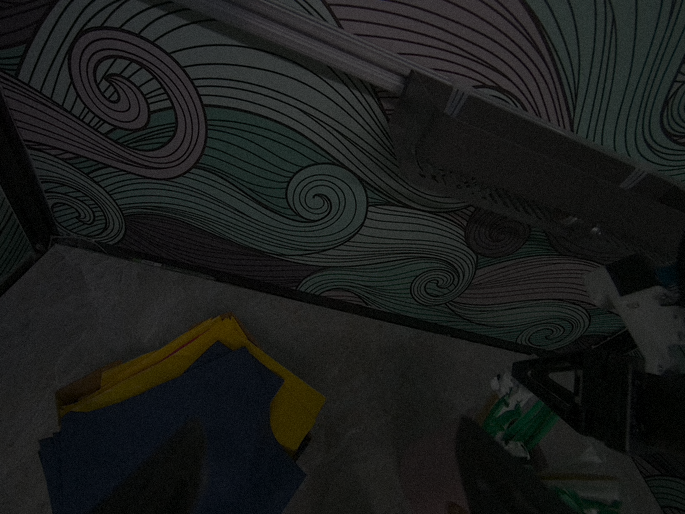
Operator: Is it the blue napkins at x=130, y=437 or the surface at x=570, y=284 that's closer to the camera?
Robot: the blue napkins at x=130, y=437
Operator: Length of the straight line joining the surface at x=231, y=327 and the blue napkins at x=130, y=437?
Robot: 0.165 meters
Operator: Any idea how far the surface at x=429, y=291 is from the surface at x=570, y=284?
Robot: 0.284 meters
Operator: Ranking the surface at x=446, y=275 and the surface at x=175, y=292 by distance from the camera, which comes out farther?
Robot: the surface at x=446, y=275
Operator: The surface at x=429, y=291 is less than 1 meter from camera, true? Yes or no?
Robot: yes
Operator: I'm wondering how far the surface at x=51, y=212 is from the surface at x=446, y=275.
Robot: 0.723 meters
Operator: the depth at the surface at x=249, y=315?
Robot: 0.499 meters
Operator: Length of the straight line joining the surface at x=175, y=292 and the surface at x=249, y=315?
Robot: 0.129 meters
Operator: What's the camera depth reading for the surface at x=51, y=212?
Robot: 0.469 meters
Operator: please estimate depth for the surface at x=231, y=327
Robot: 0.423 meters
